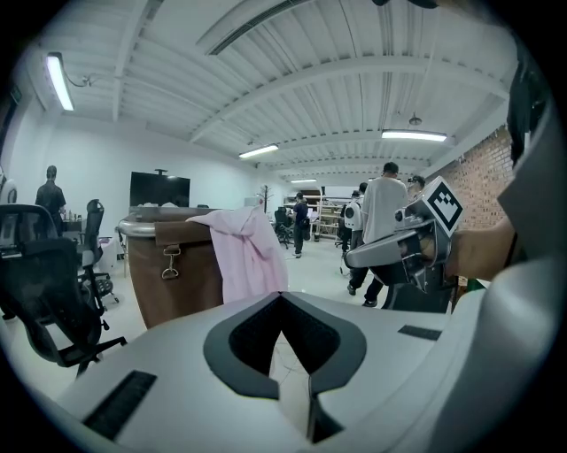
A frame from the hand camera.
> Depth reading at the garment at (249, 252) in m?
0.28 metres
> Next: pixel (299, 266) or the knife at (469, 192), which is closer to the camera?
No knife in view, so I can't say.
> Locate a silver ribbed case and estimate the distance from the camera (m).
I can't find the silver ribbed case in this picture.
